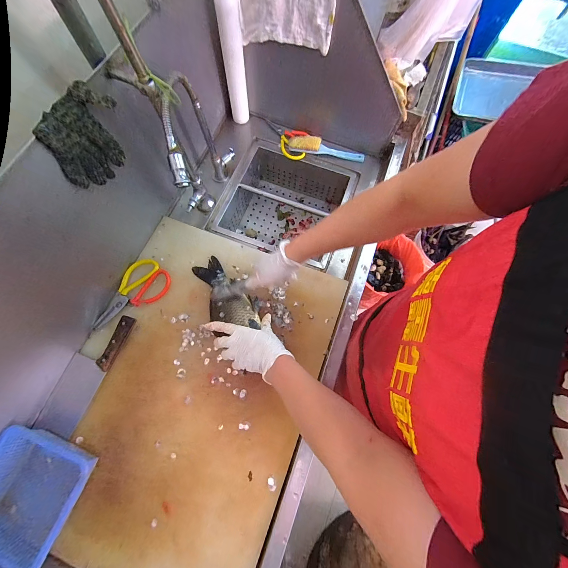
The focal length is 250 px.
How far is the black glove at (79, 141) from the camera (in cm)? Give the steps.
Edge pixels: (45, 111), (114, 178)
Actual size ≈ 15.3 cm
Size in the image = √((114 − 45)² + (178 − 111)²) = 96 px
Depth = focal length × actual size ÷ size in the image = 250 × 15.3 ÷ 96 = 39.8 cm
